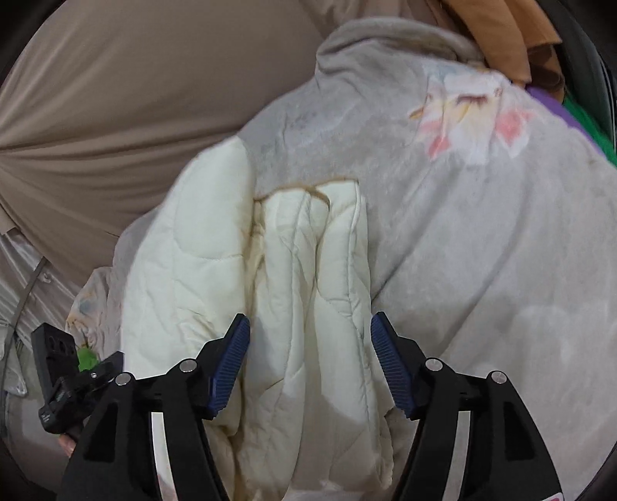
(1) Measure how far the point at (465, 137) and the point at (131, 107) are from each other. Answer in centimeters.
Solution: about 70.8 cm
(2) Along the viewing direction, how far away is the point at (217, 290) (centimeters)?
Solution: about 12.2 cm
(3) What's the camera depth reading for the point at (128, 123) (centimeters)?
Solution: about 41.9 cm
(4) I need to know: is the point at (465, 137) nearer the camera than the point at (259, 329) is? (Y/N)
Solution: N
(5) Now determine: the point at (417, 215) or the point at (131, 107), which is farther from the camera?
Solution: the point at (131, 107)
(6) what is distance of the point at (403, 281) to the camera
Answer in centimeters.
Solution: about 17.4 cm
